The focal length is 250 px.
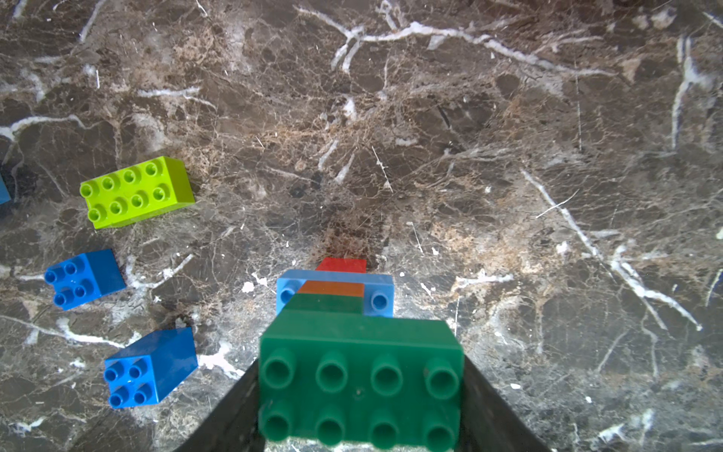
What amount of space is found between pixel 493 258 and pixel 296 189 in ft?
0.512

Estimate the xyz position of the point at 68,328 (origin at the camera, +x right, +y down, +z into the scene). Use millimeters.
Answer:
(-238, 79, 206)

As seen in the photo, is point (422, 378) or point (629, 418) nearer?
point (422, 378)

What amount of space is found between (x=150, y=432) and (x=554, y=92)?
1.318ft

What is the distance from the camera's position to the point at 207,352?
20.3cm

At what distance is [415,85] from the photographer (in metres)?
0.184

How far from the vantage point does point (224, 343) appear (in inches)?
7.96

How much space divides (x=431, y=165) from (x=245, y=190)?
0.463 ft

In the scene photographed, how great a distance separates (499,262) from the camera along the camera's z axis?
0.190 metres

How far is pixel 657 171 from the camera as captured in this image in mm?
182

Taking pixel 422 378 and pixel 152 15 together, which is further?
pixel 152 15

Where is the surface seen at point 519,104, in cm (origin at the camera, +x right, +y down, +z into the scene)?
(11.5, -8.1, 18.3)

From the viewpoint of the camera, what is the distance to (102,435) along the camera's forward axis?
21.2 cm

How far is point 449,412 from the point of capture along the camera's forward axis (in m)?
0.078

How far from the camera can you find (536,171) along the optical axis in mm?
185

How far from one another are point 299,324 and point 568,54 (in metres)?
0.240

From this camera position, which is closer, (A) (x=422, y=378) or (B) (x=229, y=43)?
(A) (x=422, y=378)
